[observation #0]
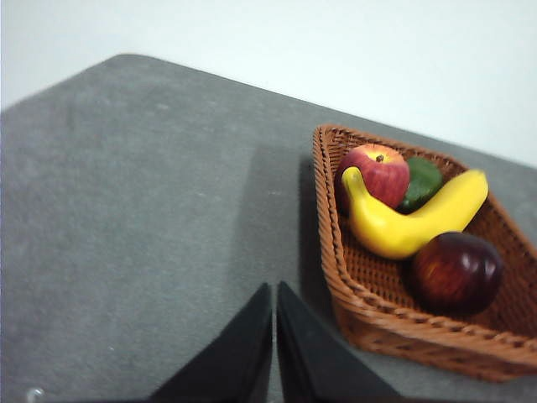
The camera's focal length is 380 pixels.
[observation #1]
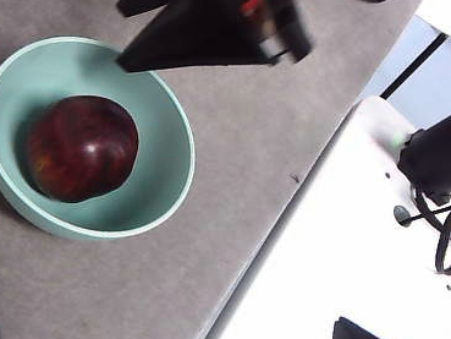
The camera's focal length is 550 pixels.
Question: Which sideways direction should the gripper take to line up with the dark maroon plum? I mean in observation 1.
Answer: left

